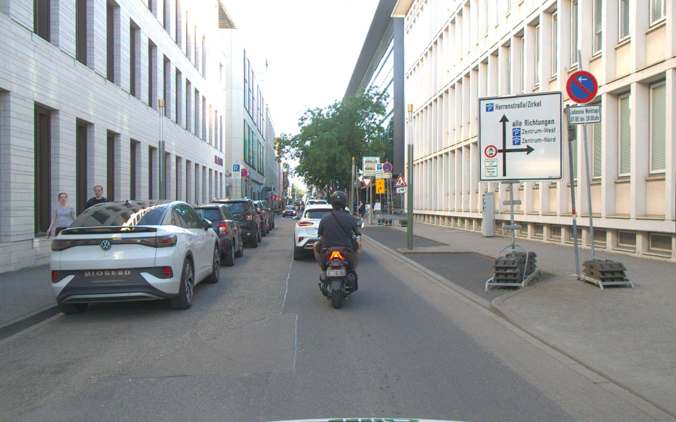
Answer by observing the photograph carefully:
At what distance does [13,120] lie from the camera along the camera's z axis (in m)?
12.1

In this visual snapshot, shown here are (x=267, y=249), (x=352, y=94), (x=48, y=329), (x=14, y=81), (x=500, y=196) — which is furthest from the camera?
(x=352, y=94)

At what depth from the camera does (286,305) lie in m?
8.77

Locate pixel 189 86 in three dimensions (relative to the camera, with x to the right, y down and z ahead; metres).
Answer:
(-8.39, -6.29, 31.05)

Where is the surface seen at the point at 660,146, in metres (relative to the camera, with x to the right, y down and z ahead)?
(7.16, -1.32, 12.84)

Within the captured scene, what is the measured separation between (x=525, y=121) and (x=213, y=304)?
6614 millimetres

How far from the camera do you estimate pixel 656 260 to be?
12.5 meters

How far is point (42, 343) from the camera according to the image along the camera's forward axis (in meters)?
6.50

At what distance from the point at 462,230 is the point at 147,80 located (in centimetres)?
1512

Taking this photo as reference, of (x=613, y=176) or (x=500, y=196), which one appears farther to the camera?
(x=500, y=196)

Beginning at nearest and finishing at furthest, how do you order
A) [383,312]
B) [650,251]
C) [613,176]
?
[383,312]
[650,251]
[613,176]

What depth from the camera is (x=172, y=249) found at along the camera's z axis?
25.9ft

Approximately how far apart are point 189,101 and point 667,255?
82.5 ft

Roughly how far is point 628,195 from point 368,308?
8684 mm

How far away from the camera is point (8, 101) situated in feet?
39.0

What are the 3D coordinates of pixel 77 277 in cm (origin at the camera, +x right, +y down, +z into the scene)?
(-363, 91, 775)

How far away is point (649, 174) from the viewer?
13.1 meters

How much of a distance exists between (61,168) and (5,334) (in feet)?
27.6

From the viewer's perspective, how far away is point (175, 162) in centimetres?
2695

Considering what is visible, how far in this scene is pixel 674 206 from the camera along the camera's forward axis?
38.8 feet

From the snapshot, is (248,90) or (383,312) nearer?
(383,312)

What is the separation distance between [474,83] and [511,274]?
17.2m

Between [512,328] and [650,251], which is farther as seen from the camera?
[650,251]
